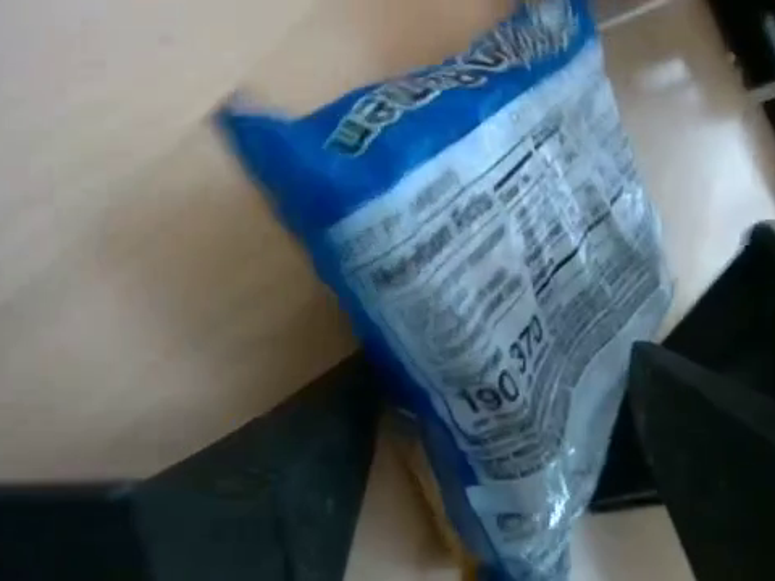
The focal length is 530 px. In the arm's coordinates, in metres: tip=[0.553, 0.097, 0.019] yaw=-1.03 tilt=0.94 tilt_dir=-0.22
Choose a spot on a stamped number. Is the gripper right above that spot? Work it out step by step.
Stamped number: pixel (509, 384)
Spot straight below the gripper: (421, 385)
Offset right in the picture ≈ -0.009 m, ignoring height (the point only appears right of the landing spot because of the viewpoint)
Offset up in the picture ≈ -0.002 m
Picture right, in the arm's axes = (cos(yaw), sin(yaw)) = (cos(-1.03), sin(-1.03)) = (0.515, -0.857)
Picture up, in the arm's axes = (-sin(yaw), cos(yaw)) = (0.857, 0.515)
Move = offset right × picture right + offset up × picture up = -0.009 × (0.515, -0.857) + (-0.002) × (0.857, 0.515) = (-0.006, 0.007) m
New position = tip + move = (0.553, 0.097) + (-0.006, 0.007) = (0.547, 0.104) m
Distance to move = √((-0.006)² + 0.007²) = 0.009 m
Lined up (within 0.02 m)? 0.009 < 0.02, so yes
